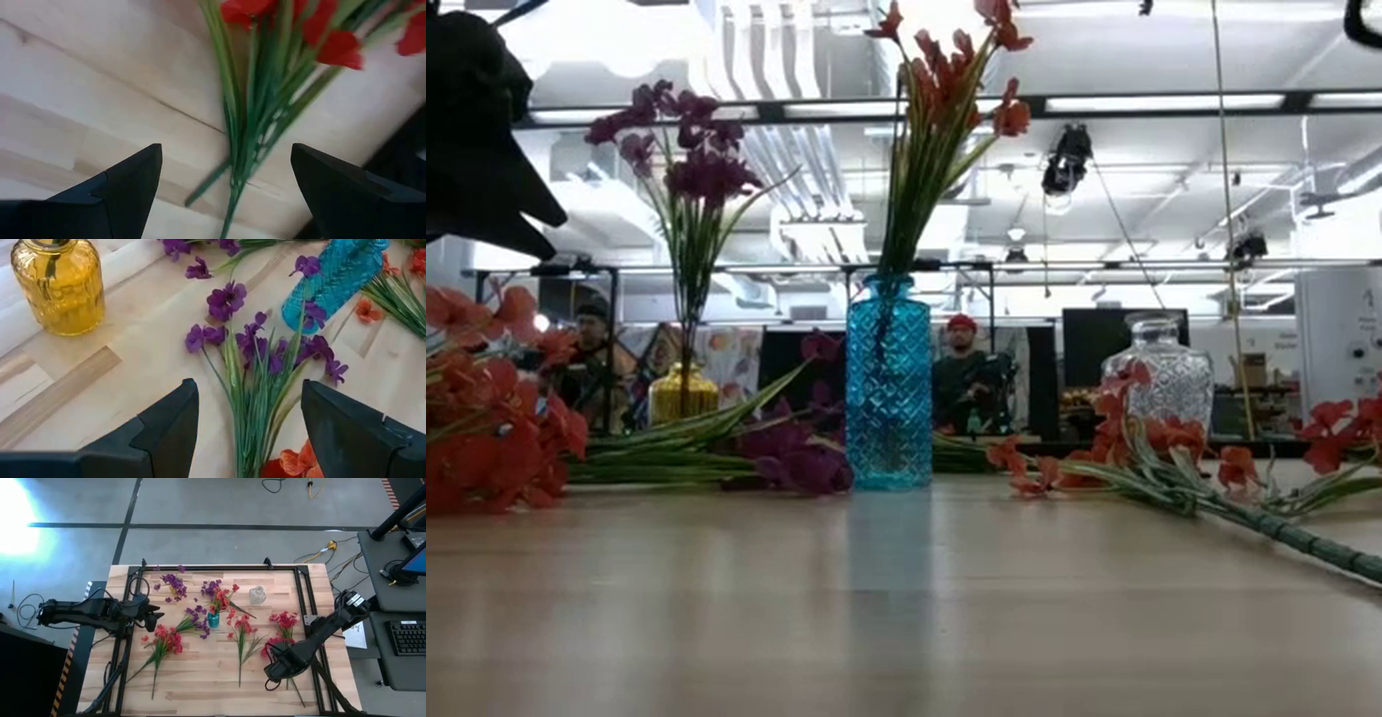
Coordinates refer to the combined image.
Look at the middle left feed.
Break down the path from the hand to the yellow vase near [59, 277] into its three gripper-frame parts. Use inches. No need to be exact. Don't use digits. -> five inches to the left, one inch up, five inches forward
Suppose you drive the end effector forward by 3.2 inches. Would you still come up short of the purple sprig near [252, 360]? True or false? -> true
